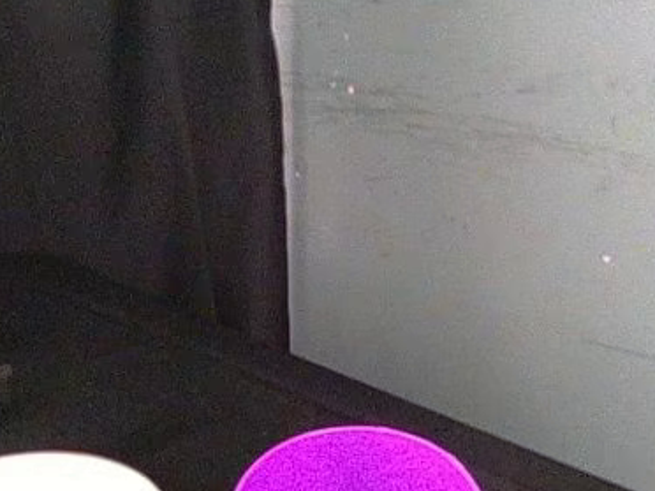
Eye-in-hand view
500 mm — is the point at column 569, row 64 closer than that to the camera? Answer: no
how far away is the point at column 41, row 312 from the point at column 282, row 470
Reply in plain English. Answer: Going straight from the point at column 282, row 470 to the point at column 41, row 312 covers 582 mm.
So how far away from us is the dark curtain at column 11, row 95 in this picture? Reply in plain English. Answer: The dark curtain at column 11, row 95 sits 786 mm from the camera.
